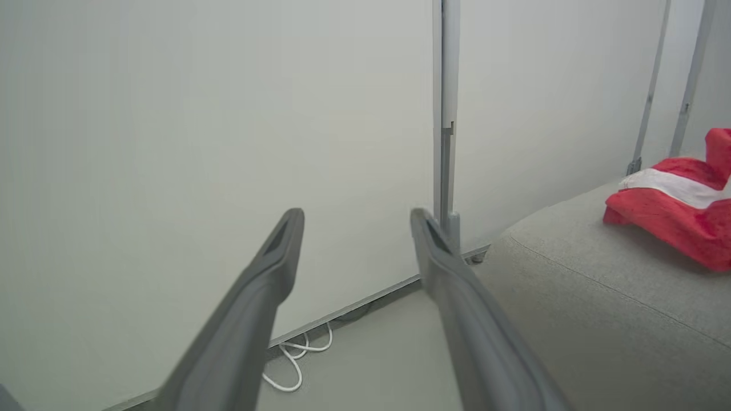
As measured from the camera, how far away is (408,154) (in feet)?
2.279

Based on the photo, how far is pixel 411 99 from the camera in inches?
25.76

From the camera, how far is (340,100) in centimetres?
57.5

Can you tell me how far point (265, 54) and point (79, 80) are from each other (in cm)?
27.6

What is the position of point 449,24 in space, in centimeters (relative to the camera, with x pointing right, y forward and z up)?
(19.5, 64.0, 40.0)

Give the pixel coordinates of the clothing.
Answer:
(679, 200)

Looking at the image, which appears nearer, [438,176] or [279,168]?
[279,168]

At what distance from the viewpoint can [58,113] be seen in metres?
0.382

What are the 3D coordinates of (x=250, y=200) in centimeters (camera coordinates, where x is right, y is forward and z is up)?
(-22.5, 54.7, -0.8)

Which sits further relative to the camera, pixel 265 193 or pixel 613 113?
pixel 613 113

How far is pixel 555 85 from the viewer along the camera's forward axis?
0.885 metres

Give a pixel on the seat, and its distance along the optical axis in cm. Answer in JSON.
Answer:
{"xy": [599, 309], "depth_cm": 35.9}

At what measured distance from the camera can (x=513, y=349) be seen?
5.6 centimetres

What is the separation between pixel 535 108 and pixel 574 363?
29.31 inches

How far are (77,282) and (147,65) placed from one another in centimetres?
38.5

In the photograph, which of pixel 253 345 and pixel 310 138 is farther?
pixel 310 138

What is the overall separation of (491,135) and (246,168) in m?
0.673

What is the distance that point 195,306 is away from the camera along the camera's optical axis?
1.820 feet

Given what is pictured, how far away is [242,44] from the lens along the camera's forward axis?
18.38 inches
